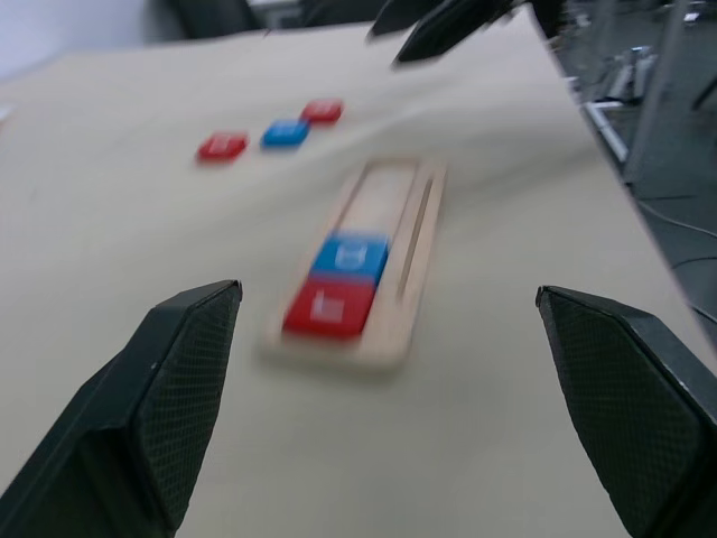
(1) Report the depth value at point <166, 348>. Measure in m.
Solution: About 0.067 m.
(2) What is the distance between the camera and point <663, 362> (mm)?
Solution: It's 64 mm away.
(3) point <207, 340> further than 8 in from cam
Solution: No
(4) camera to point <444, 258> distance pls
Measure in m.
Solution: I'd say 0.229 m.
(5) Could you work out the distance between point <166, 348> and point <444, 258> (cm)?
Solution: approx 17.9 cm
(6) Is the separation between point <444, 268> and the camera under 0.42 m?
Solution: Yes
